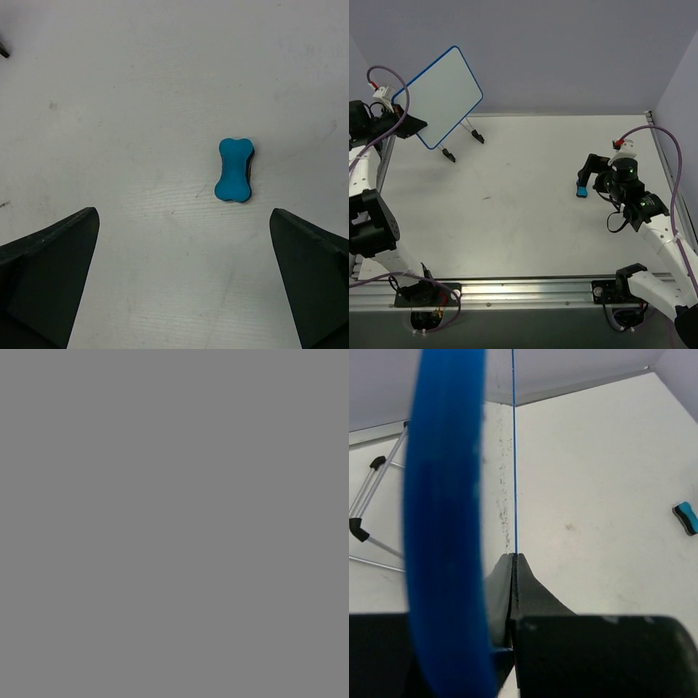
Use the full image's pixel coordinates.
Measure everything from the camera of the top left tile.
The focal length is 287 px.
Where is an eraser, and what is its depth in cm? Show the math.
Position in the image: (234, 170)
Opposite edges: (232, 201), (237, 138)
Size in the image = sqrt((237 - 232)^2 + (201 - 138)^2) = 63 px
Physical size ≈ 7.0 cm
Distance from the camera = focal length * physical size / size in the image = 287 * 7.0 / 63 = 31.9 cm
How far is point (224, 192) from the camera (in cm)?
31.5
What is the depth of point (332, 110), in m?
0.32
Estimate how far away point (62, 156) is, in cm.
41.4
